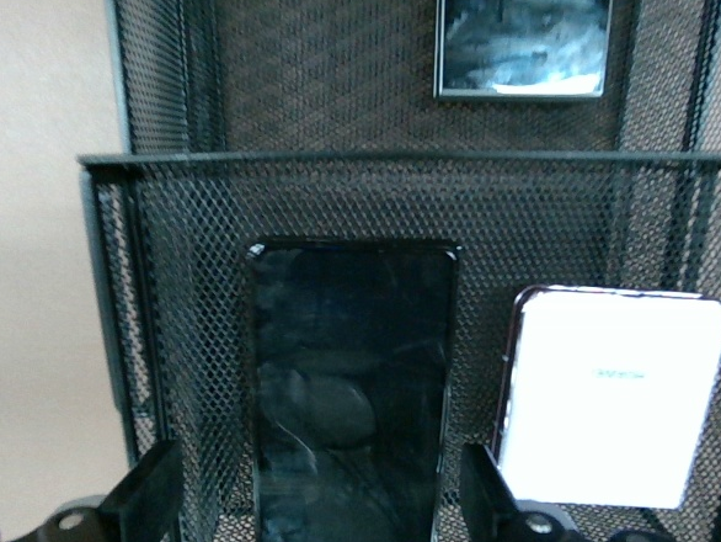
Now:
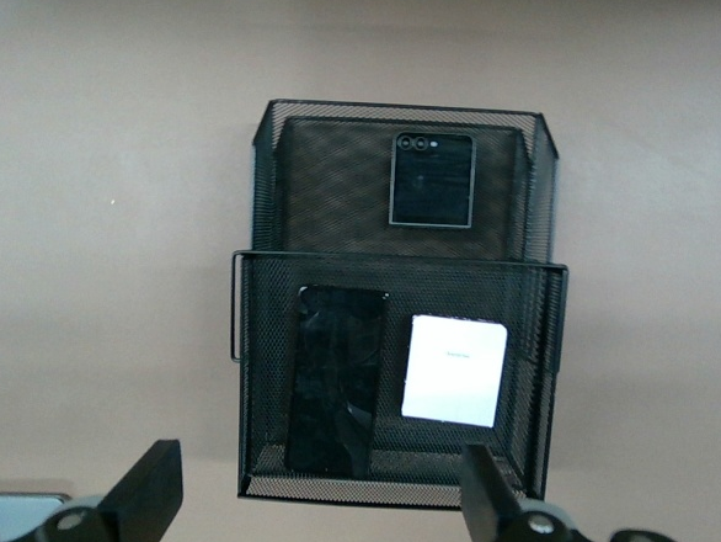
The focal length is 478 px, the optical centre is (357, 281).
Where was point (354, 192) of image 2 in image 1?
[347, 53]
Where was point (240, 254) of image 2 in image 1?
[88, 167]
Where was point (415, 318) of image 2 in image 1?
[528, 297]
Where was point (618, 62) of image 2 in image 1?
out of view
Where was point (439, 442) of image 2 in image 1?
hidden
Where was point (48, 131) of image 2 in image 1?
out of view
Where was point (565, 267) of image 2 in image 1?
out of view
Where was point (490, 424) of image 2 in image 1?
[675, 503]
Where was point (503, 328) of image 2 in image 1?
out of view
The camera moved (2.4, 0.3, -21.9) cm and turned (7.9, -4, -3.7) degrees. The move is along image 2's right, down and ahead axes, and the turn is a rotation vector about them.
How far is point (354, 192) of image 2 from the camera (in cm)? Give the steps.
Match in image 1: (347, 53)
Lens distortion: small
With the camera's turn undone = (347, 53) rotated by (-7.9, 4, 3.7) degrees = (392, 130)
Disparity in y = 130 - 192 = -62 px
Pixels from centre = 130 - 281 = -151 px
Depth = (focal length × move down - pixels from centre × move ahead) / disparity = (478 × 0.3 - (-151) × (-21.9)) / (-62) = (143.4 - 3306.9) / (-62) = -3163.5 / (-62) = 51.0 cm
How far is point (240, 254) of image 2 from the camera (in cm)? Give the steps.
Match in image 1: (88, 167)
Lens distortion: small
With the camera's turn undone = (88, 167) rotated by (-7.9, 4, 3.7) degrees = (142, 223)
Disparity in x = 142 - 240 = -98 px
Pixels from centre = 142 - 357 = -215 px
Depth = (focal length × move right - pixels from centre × move ahead) / disparity = (478 × 2.4 - (-215) × (-21.9)) / (-98) = (1147.2 - 4708.5) / (-98) = -3561.3 / (-98) = 36.3 cm
